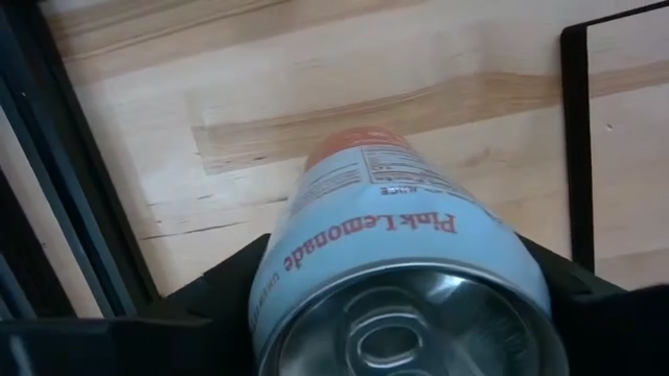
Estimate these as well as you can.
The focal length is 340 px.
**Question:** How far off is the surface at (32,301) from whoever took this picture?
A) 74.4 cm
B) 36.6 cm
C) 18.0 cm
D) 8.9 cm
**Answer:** C)

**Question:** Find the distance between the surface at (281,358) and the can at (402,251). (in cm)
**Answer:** 3.0 cm

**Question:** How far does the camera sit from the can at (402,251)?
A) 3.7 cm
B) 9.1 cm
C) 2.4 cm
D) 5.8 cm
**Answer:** D)

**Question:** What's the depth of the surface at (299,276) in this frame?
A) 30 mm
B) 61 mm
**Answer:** B)

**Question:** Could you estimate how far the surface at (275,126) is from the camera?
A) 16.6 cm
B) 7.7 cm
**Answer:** A)

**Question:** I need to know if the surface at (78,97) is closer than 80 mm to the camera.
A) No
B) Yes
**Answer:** A)

